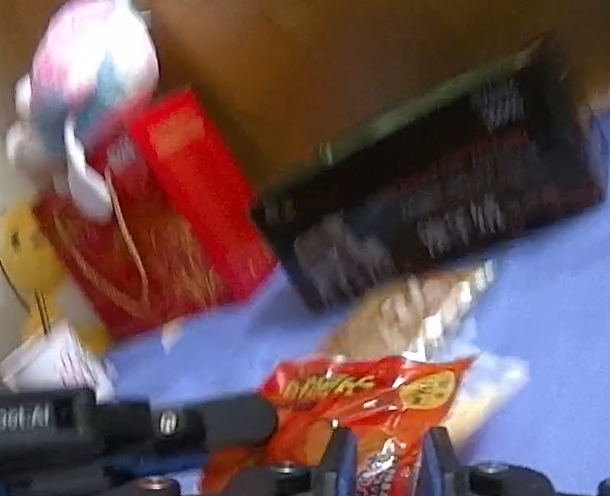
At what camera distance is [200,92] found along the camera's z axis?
0.599 metres

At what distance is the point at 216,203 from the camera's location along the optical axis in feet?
1.796

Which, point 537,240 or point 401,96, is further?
point 401,96

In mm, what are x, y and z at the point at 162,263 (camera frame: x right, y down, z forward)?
(-134, 13, 557)

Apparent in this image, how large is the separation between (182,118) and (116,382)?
25.7 centimetres

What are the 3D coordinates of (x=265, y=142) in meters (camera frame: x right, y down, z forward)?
(-0.041, -0.106, 0.596)

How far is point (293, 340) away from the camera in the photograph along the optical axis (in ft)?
1.213

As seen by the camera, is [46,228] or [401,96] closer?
[401,96]

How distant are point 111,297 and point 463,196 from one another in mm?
425

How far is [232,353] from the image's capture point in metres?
0.409

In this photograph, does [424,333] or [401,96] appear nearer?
[424,333]

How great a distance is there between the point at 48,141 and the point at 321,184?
0.311 meters

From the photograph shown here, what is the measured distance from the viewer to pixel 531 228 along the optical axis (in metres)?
0.298

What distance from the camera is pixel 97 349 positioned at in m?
0.660

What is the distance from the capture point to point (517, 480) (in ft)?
0.287

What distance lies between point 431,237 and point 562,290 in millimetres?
110

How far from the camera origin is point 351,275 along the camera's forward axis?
0.364m

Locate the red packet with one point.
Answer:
(371, 403)
